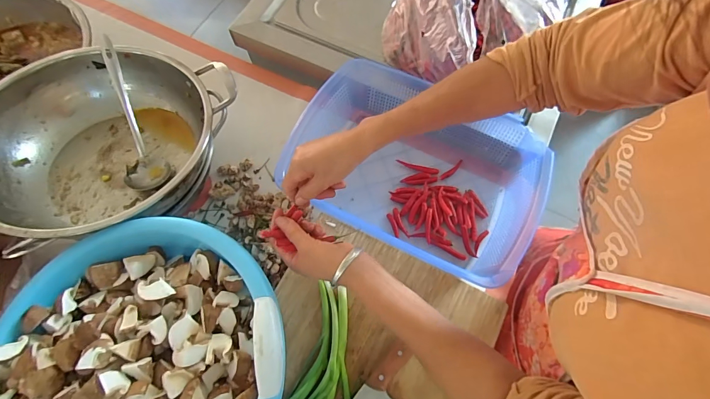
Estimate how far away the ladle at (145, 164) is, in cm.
58.7
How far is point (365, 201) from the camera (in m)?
0.537
